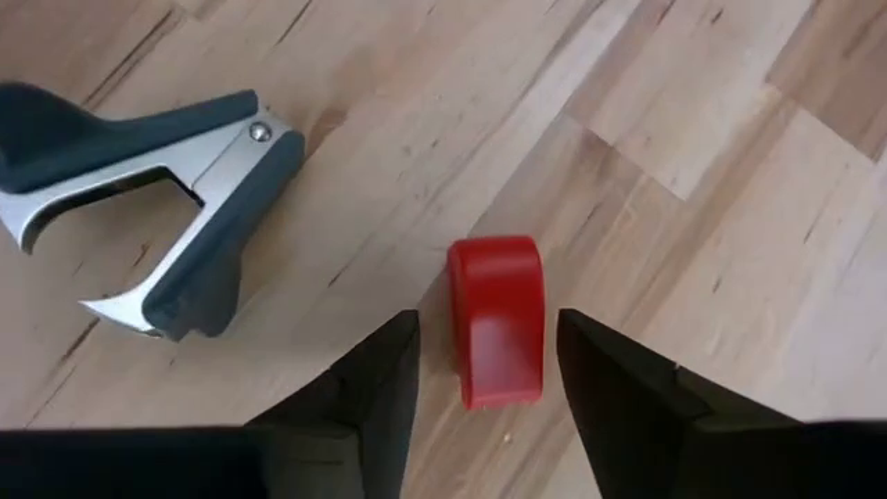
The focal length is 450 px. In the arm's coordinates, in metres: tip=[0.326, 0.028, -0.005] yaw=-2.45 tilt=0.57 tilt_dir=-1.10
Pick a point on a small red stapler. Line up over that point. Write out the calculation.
Small red stapler: at (495, 322)
Going straight down, the gripper lands at: (492, 325)
Error right in the picture ≈ -0.002 m
Error up in the picture ≈ 0.001 m
Picture right, in the arm's axes = (cos(yaw), sin(yaw)) = (cos(-2.45), sin(-2.45)) = (-0.770, -0.638)
Picture up, in the arm's axes = (-sin(yaw), cos(yaw)) = (0.638, -0.770)
Move = error right × picture right + error up × picture up = -0.002 × (-0.770, -0.638) + 0.001 × (0.638, -0.770) = (0.002, 0.001) m
Goal = tip + move = (0.326, 0.028) + (0.002, 0.001) = (0.328, 0.029) m
Length of the move = √(0.002² + 0.001²) = 0.002 m
Already lined up (within 0.02 m)? 0.002 < 0.02, so yes
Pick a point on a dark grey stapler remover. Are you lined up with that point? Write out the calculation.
Dark grey stapler remover: at (233, 211)
Going straight down, the gripper lands at: (492, 325)
Error right in the picture ≈ -0.060 m
Error up in the picture ≈ 0.025 m
Picture right, in the arm's axes = (cos(yaw), sin(yaw)) = (cos(-2.45), sin(-2.45)) = (-0.770, -0.638)
Picture up, in the arm's axes = (-sin(yaw), cos(yaw)) = (0.638, -0.770)
Move = error right × picture right + error up × picture up = -0.060 × (-0.770, -0.638) + 0.025 × (0.638, -0.770) = (0.062, 0.019) m
Goal = tip + move = (0.326, 0.028) + (0.062, 0.019) = (0.388, 0.047) m
Length of the move = √(0.062² + 0.019²) = 0.065 m
Lined up (within 0.02 m)? 0.065 ≥ 0.02, so no
